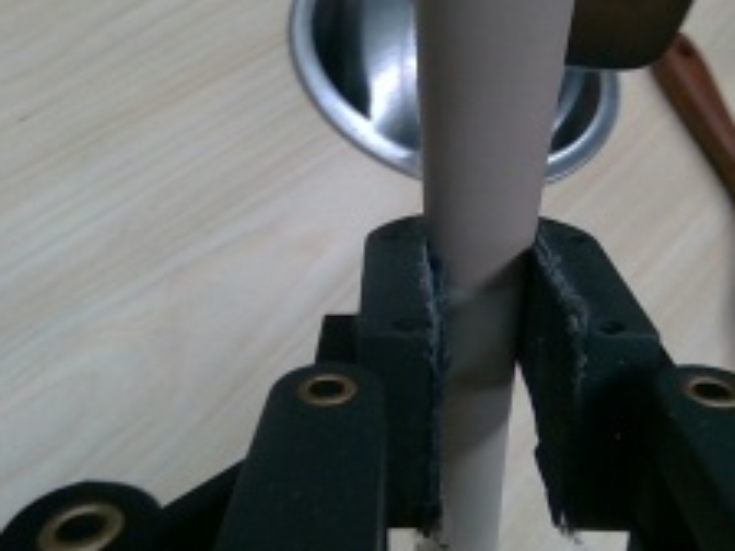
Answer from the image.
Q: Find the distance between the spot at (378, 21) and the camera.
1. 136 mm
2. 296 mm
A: 2.
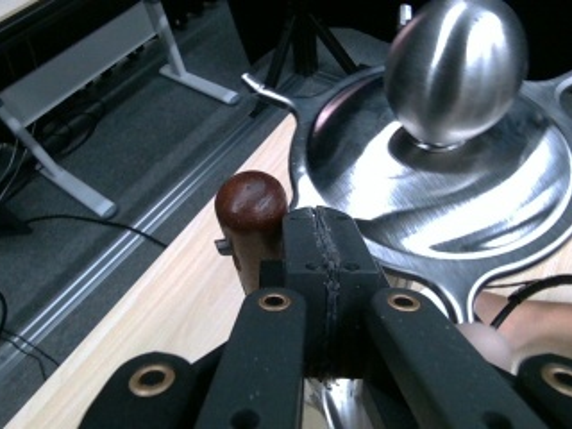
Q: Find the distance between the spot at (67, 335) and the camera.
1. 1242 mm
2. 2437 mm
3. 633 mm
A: 1.
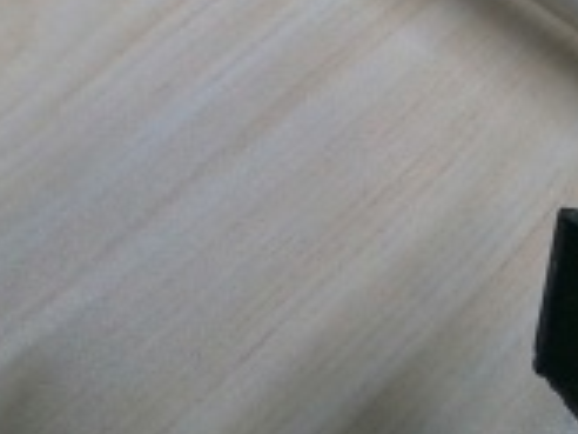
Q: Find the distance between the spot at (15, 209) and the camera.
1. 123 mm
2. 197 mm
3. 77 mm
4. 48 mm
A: 1.
